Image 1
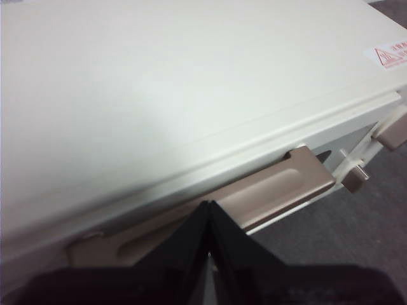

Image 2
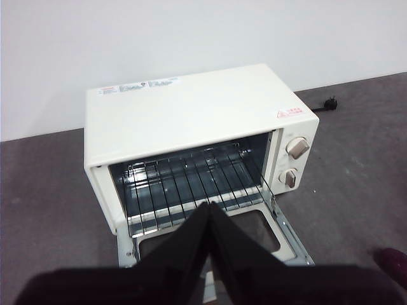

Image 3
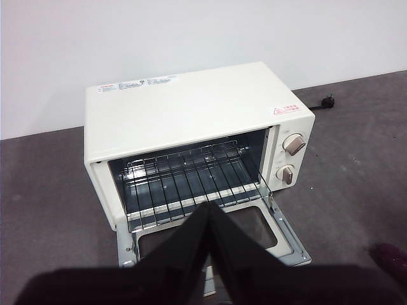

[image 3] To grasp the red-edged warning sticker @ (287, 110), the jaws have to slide right.
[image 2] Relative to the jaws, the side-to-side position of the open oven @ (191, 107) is 29 millimeters to the left.
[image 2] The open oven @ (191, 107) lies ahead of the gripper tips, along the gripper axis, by 370 millimeters.
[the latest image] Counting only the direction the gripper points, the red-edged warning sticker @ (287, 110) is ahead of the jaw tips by 359 millimeters.
